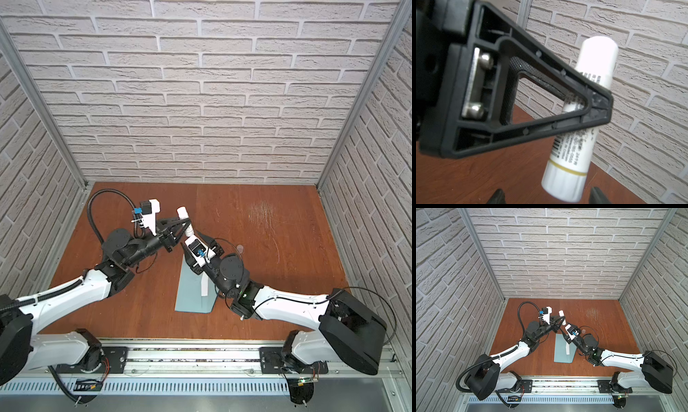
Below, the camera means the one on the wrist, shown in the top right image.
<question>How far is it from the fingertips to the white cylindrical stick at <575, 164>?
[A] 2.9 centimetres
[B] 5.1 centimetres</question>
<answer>A</answer>
